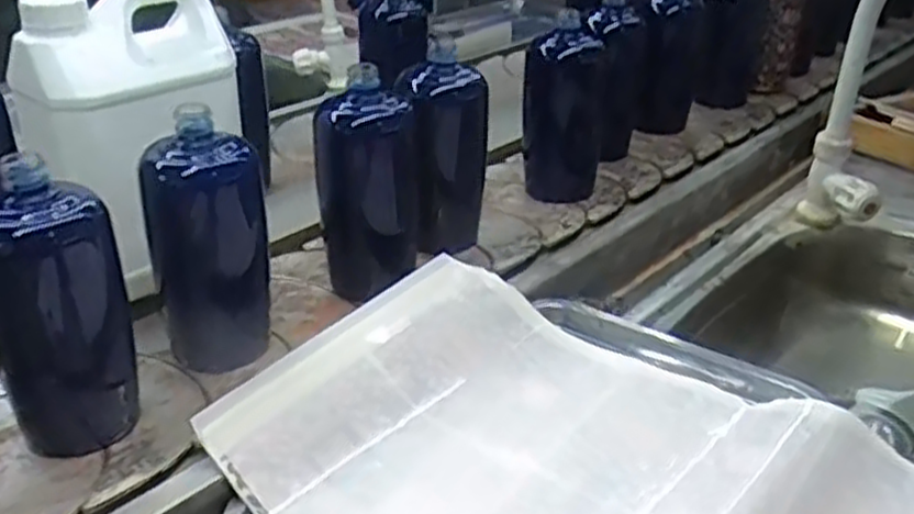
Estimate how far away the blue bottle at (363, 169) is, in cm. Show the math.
Endpoints: (360, 63), (372, 297)
Actual size ≈ 20.0 cm
Size in pixels = sqrt((372 - 360)^2 + (297 - 63)^2) = 234 px
Focal length ≈ 870 px
Distance from the camera = focal length * actual size / size in pixels = 870 * 20.0 / 234 = 74.4 cm
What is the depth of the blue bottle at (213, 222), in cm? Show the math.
Endpoints: (190, 103), (225, 372)
Actual size ≈ 19.9 cm
Size in pixels = sqrt((225 - 190)^2 + (372 - 103)^2) = 271 px
Distance from the camera = focal length * actual size / size in pixels = 870 * 19.9 / 271 = 63.9 cm
